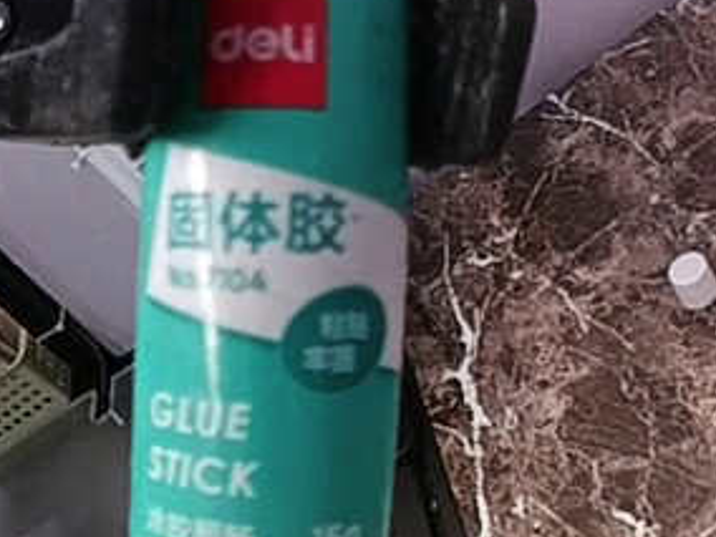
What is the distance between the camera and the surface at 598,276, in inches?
21 in

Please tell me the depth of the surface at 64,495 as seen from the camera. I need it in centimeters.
71 cm

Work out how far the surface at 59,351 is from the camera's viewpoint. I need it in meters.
0.78 m

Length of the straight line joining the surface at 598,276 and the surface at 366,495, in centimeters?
48 cm

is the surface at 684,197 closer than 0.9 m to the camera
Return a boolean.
True

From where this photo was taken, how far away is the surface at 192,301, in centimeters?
7 cm

